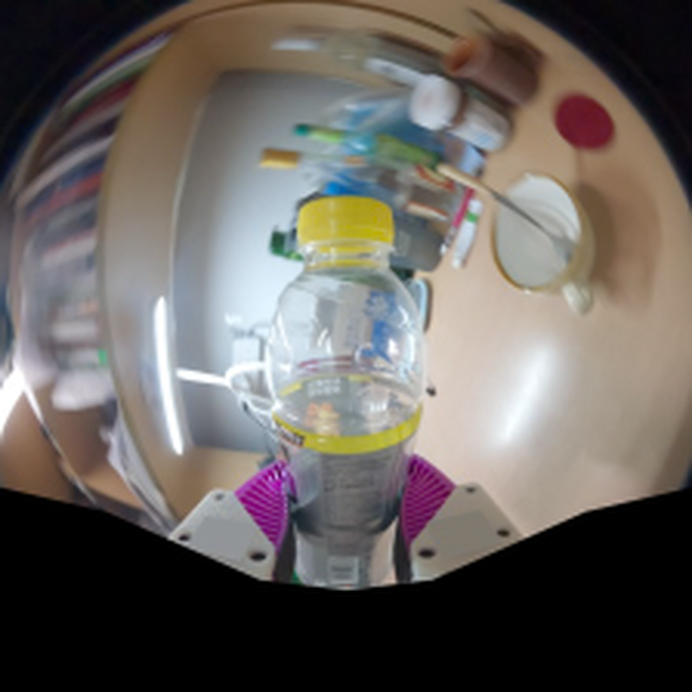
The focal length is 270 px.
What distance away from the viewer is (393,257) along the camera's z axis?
37.2 centimetres

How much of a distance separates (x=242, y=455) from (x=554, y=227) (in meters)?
0.875

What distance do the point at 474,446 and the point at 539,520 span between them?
132 mm

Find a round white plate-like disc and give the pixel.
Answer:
(545, 223)

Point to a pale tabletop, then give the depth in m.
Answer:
(477,369), 0.296 m

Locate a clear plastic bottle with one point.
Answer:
(341,356)

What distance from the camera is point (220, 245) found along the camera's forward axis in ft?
1.798

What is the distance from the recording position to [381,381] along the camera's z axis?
8.1cm

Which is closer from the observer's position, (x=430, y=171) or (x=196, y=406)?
(x=430, y=171)

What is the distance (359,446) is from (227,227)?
2.000ft

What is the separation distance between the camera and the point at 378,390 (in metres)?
0.081

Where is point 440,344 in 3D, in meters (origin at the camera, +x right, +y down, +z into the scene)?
(0.135, 0.000, 0.378)

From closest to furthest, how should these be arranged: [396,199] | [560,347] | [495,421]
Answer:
[560,347]
[495,421]
[396,199]

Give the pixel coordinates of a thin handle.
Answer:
(205,378)

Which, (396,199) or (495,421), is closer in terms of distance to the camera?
(495,421)

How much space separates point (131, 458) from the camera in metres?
0.314

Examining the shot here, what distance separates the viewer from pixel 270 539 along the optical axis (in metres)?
0.066

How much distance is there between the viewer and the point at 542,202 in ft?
0.503

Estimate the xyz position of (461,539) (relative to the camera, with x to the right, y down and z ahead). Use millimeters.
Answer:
(36, 61, 62)

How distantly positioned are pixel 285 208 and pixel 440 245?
1.163ft

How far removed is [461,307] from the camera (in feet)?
1.099

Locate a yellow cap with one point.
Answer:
[341, 227]
